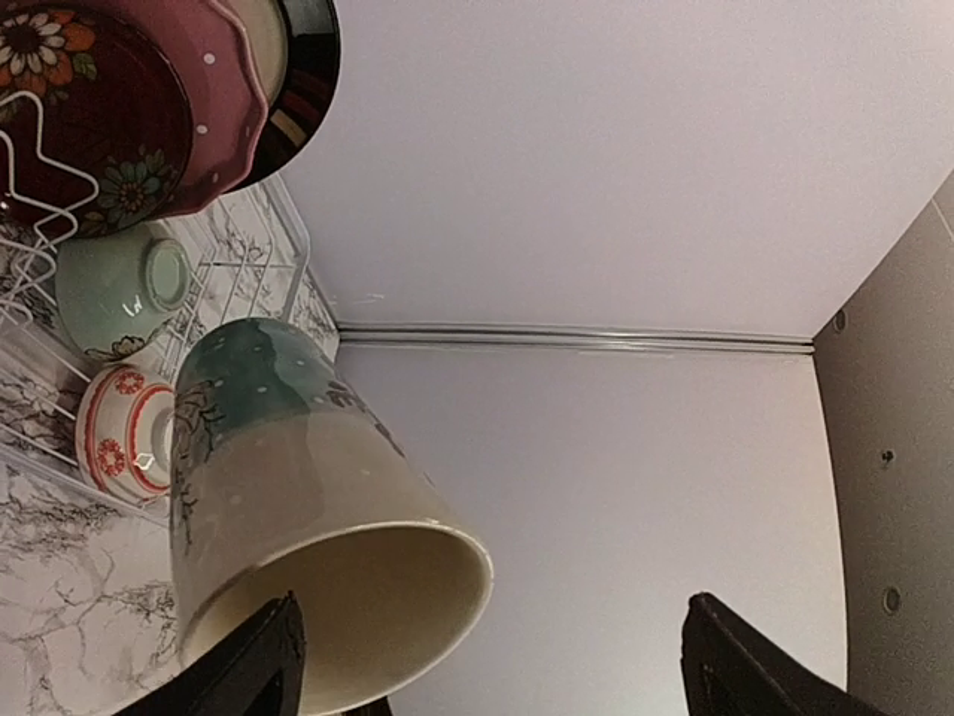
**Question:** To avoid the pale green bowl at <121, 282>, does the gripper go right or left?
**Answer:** right

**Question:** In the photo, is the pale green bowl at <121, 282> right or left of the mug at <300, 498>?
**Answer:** left

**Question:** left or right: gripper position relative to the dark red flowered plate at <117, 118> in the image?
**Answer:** right

